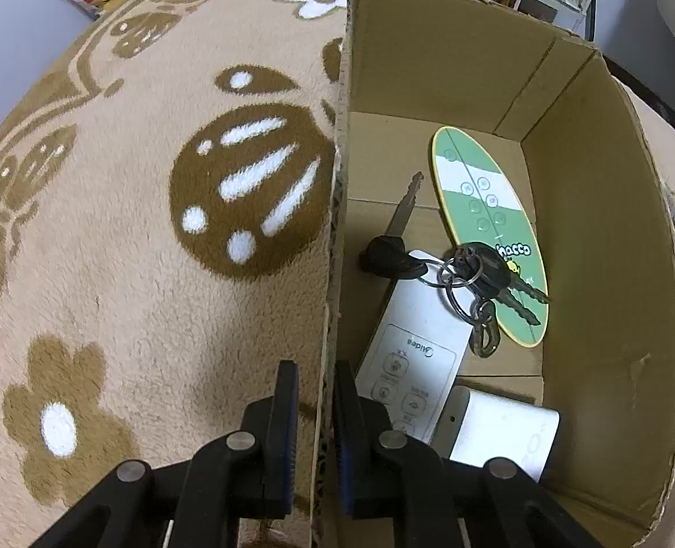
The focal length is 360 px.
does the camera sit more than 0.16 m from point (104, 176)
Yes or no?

Yes.

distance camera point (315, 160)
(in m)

~0.214 m.

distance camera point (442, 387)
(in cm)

~16.9 cm.

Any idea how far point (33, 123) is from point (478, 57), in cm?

~38.8 cm.

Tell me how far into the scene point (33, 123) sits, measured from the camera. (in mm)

~234 mm.

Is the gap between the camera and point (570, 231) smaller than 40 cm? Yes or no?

Yes.

